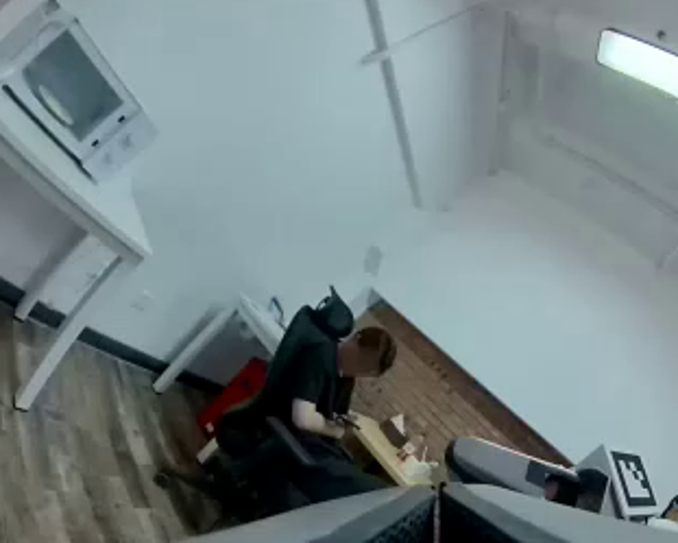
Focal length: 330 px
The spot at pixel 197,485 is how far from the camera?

about 131 cm

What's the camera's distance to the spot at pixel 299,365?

about 139 cm

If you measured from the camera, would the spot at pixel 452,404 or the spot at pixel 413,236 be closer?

the spot at pixel 452,404

